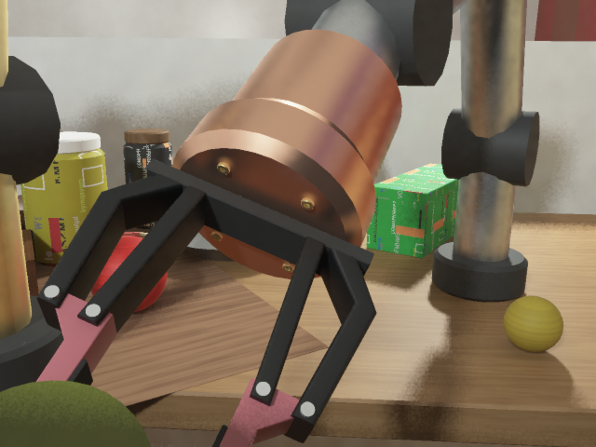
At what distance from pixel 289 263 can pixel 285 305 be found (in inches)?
1.93

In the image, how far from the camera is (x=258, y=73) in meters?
0.244

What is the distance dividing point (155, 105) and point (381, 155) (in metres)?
0.841

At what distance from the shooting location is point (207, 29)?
150.42 inches

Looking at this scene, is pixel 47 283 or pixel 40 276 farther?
pixel 40 276

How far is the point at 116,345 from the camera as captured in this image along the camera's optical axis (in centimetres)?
44.2

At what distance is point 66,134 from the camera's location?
0.624 metres

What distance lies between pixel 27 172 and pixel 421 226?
1.365 feet

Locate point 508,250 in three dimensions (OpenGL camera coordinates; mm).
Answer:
(205, -27, -552)

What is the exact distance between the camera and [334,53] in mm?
241

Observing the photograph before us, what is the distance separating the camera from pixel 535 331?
0.417 meters

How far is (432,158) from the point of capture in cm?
100.9

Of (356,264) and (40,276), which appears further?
(40,276)

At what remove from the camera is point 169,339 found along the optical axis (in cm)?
45.2

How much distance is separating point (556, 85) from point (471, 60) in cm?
57.9

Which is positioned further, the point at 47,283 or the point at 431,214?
the point at 431,214

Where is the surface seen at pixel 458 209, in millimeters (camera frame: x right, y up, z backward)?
(155, 13, -547)
